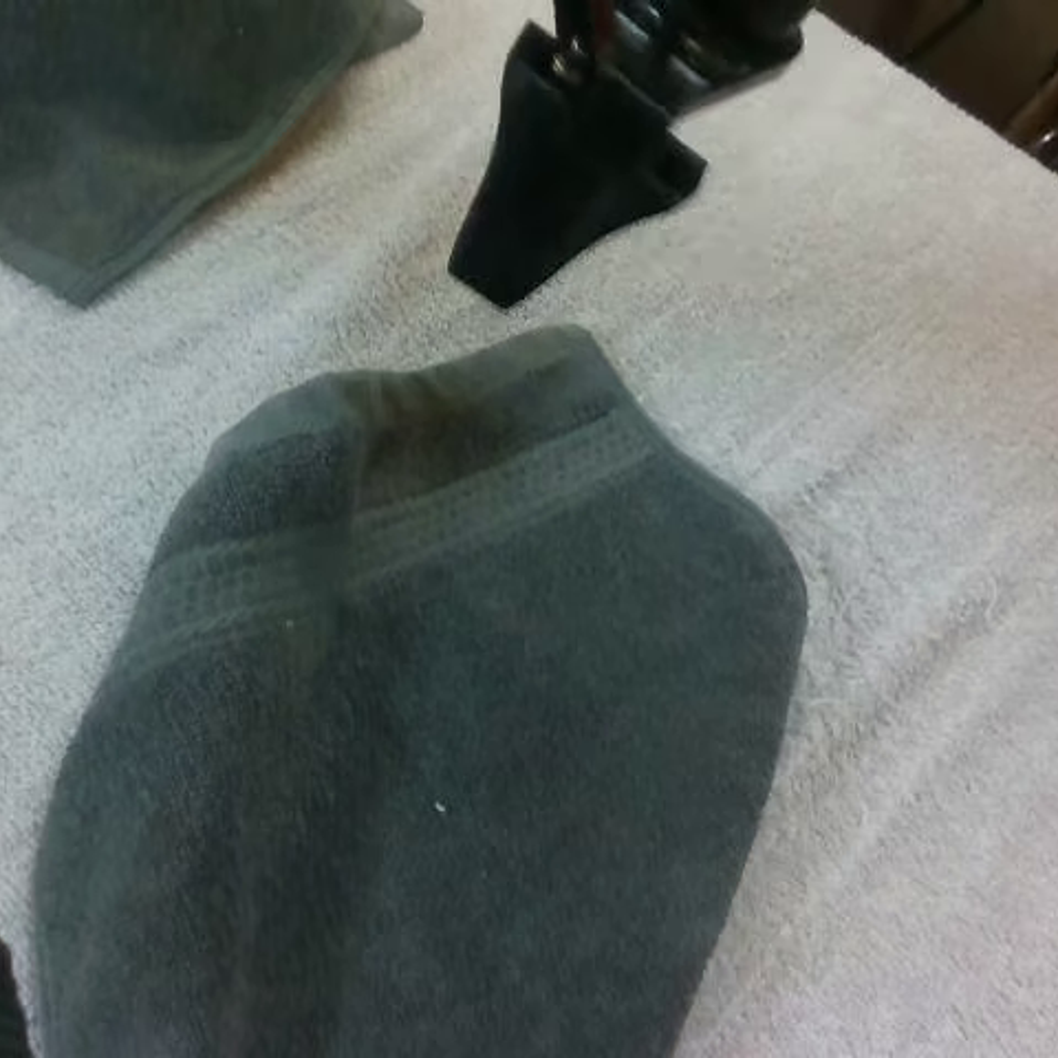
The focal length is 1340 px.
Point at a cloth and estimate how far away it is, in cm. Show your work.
Location: (413, 781)
Opposite edges: (100, 694), (787, 694)
Apparent size = 787 − 100 = 687 px
True size ≈ 21.8 cm
Distance = focal length × true size ÷ apparent size = 1340 × 21.8 ÷ 687 = 42.5 cm
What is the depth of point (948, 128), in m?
0.632
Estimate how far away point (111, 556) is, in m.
0.434
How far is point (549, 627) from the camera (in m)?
0.441
